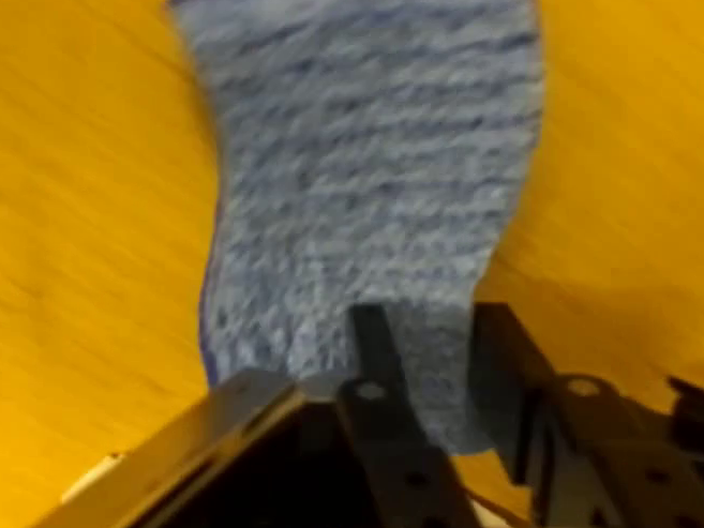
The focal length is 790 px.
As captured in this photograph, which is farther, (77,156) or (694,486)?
(77,156)

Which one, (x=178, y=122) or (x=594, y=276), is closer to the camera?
(x=178, y=122)

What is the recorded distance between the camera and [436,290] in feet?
0.55

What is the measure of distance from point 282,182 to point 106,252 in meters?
0.05

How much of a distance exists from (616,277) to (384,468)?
11.3 centimetres

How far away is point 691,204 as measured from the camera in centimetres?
18.8

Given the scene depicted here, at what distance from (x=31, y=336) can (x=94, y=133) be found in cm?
5.7

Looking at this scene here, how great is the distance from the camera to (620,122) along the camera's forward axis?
177 millimetres

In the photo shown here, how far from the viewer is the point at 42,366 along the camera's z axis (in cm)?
19.7

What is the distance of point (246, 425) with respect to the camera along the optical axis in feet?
0.37

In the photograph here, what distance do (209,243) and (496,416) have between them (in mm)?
84

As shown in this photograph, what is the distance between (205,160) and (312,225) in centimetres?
3.0

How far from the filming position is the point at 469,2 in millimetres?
154

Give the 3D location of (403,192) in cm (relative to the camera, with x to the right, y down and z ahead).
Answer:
(1.0, -1.5, 16.3)

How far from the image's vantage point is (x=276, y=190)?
0.17 m

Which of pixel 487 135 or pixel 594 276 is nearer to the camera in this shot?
pixel 487 135

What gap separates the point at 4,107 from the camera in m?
0.17

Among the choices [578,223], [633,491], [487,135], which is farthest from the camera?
[578,223]

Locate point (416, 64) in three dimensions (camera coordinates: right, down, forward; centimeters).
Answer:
(1.2, -3.9, 15.5)

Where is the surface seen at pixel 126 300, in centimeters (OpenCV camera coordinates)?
(-5.5, 0.9, 18.9)

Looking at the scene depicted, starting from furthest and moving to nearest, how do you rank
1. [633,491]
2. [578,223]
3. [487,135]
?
[578,223] → [487,135] → [633,491]

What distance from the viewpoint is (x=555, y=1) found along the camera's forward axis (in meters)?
0.16

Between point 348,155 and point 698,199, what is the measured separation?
8.5cm
